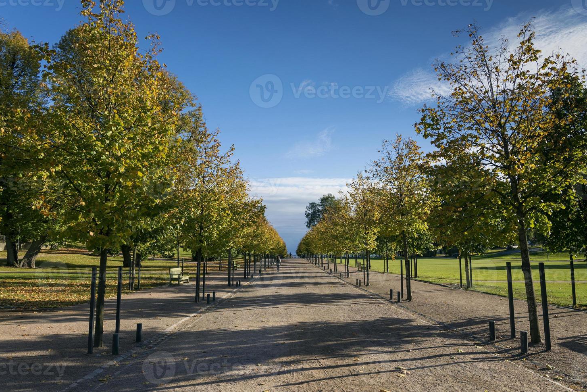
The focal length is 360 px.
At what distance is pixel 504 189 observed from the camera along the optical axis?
914 cm

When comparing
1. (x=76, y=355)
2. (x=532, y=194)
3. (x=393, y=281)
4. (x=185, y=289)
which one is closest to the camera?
(x=76, y=355)

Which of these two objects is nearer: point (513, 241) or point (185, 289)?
point (513, 241)

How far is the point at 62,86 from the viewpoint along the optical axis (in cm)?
884

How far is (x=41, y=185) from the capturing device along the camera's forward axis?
19781 mm

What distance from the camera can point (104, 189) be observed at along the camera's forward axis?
861 cm

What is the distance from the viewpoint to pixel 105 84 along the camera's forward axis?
30.9 feet

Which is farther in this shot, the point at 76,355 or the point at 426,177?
the point at 426,177

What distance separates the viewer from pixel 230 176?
1961cm

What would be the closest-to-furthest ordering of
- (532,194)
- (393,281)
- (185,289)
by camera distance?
(532,194) < (185,289) < (393,281)

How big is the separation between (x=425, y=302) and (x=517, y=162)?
402 inches

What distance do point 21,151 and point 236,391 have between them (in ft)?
24.3

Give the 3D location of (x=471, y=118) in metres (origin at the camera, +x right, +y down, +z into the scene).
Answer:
(5.04, -2.18, 10.04)

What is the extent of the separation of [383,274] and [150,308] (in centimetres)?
2957

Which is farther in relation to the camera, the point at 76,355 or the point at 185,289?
the point at 185,289

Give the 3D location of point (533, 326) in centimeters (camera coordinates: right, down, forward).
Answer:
(617, 336, 912)

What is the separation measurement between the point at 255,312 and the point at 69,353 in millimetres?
6955

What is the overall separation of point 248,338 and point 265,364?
2.37 meters

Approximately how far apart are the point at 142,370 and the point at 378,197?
1755 cm

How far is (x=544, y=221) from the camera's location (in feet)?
33.7

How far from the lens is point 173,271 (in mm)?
26249

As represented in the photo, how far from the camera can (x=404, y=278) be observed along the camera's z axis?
30967 mm

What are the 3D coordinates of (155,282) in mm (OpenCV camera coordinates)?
(-10653, 6659, 27342)
